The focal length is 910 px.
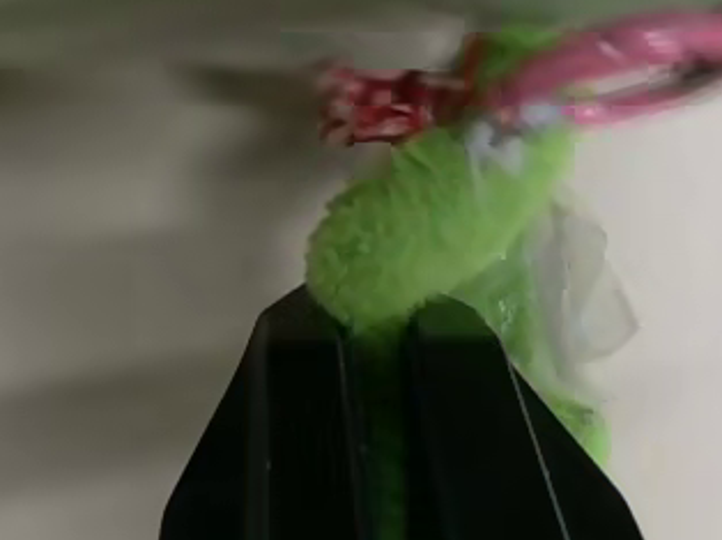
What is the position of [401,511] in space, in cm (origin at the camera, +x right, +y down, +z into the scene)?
(0.3, 1.9, 7.6)

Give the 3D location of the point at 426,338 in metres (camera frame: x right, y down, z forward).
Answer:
(0.005, 0.005, 0.075)

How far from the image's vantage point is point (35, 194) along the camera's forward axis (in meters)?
0.104

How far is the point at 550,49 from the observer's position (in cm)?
7.6

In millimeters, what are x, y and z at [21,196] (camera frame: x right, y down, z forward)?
(-39, -9, 102)

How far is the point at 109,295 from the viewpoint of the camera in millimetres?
111

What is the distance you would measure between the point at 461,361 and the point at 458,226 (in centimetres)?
1.1

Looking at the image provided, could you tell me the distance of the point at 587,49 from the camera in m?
0.075

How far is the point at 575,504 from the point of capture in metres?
0.069

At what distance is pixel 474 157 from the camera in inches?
3.01

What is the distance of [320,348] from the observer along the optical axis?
7.4 cm

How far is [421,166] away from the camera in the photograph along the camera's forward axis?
7.7 centimetres

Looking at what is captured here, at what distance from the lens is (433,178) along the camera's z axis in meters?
0.077
